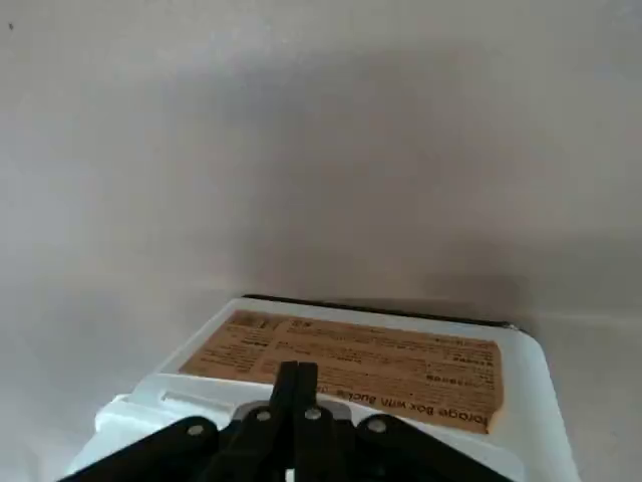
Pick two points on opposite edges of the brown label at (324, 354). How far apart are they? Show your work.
Real size: about 15.4 cm
Opposite edges: (215, 333), (502, 390)
Apparent size = sqrt((502 - 215)^2 + (390 - 333)^2) = 293 px
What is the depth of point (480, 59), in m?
0.164
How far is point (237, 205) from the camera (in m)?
0.242
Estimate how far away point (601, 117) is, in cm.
15.9
